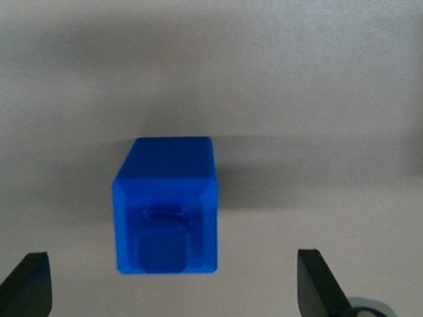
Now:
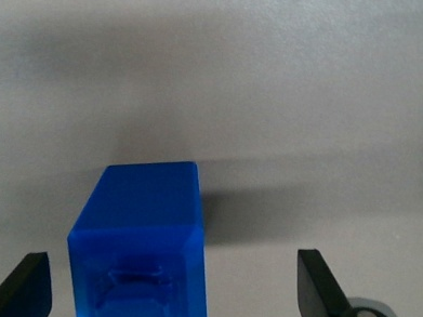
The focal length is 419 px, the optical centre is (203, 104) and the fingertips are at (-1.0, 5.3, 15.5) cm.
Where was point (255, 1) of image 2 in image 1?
[265, 4]
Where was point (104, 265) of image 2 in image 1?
[140, 205]
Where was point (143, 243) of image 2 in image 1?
[171, 191]
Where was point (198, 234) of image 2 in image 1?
[213, 185]
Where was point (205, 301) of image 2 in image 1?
[217, 239]
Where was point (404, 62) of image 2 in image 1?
[388, 59]
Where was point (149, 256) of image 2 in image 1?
[174, 200]
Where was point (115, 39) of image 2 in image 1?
[147, 32]
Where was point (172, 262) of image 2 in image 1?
[192, 205]
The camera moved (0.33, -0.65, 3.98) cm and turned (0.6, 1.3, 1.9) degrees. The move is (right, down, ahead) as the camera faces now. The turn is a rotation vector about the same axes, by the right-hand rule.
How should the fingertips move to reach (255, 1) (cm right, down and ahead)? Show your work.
Match in image 1: (265, 4)
Lens distortion: small
Corrected for the turn = (265, 4) rotated by (-0.6, -1.3, -1.9) degrees = (252, 7)
Shift in y = 7 - 1 = 6 px, too small to triangulate
Depth ≈ 19.1 cm
Right of the camera = (x - centre x) · depth / focal length = (255 - 203) · 19.1 / 419 = 2.4 cm
Down from the camera = (y - centre y) · depth / focal length = (1 - 104) · 19.1 / 419 = -4.7 cm
From the fingertips = (right, down, depth) - fingertips = (2.4, -4.7, 19.1) - (-1.0, 5.3, 15.5) = (3.4, -10.0, 3.6) cm
Would closing now pinch that exact spot? no
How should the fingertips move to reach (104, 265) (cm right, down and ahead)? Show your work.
Match in image 1: (140, 205)
Lens distortion: small
Corrected for the turn = (140, 205) rotated by (-0.6, -1.3, -1.9) degrees = (134, 212)
Shift in y = 212 - 265 = -53 px
Pixels from centre = 212 - 104 = 108 px
Depth = (focal length · move down - pixels from centre · move ahead) / shift = (419 · (-0.65) - 108 · 3.98) / (-53) = (-272.35 - 429.84) / (-53) = -702.19 / (-53) = 13.2 cm
Right of the camera = (x - centre x) · depth / focal length = (104 - 203) · 13.2 / 419 = -3.1 cm
Down from the camera = (y - centre y) · depth / focal length = (265 - 104) · 13.2 / 419 = 5.1 cm
From the fingertips = (right, down, depth) - fingertips = (-3.1, 5.1, 13.2) - (-1.0, 5.3, 15.5) = (-2.1, -0.2, -2.3) cm
Would closing now pinch that exact spot? maybe
